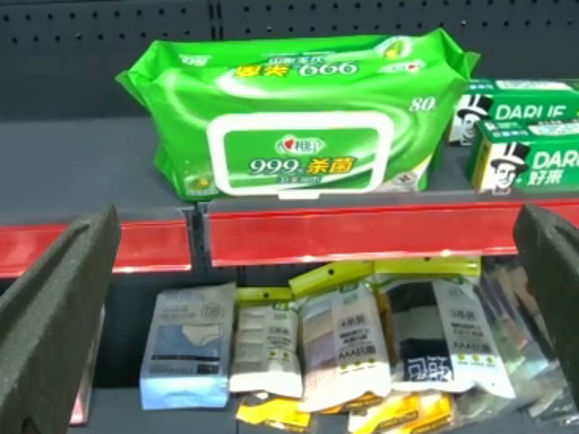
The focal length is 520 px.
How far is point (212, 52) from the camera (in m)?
0.334
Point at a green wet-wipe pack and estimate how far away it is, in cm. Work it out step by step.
Location: (300, 114)
Endpoints: (155, 122), (455, 109)
Apparent size = sqrt((455 - 155)^2 + (122 - 109)^2) = 300 px
Physical size: about 18.5 cm
Depth = focal length * physical size / apparent size = 520 * 18.5 / 300 = 32.1 cm
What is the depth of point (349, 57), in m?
0.326
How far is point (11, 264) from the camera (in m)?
0.385
